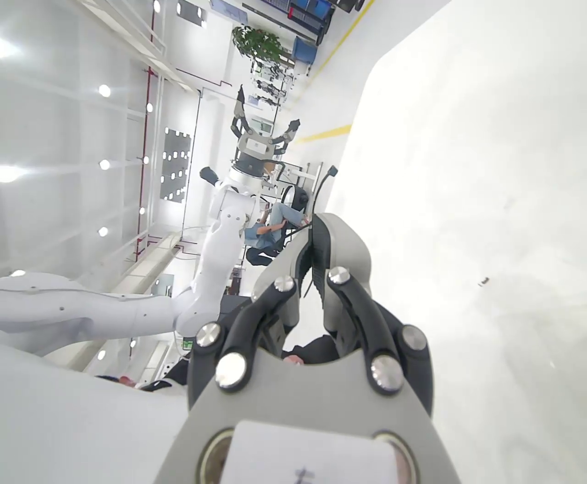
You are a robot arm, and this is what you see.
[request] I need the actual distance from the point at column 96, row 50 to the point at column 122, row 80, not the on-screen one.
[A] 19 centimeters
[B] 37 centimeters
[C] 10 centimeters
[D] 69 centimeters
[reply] [D]
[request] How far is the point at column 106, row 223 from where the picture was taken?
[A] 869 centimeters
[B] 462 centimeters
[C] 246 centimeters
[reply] [B]
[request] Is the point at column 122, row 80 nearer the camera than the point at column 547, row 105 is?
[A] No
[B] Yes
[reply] [A]
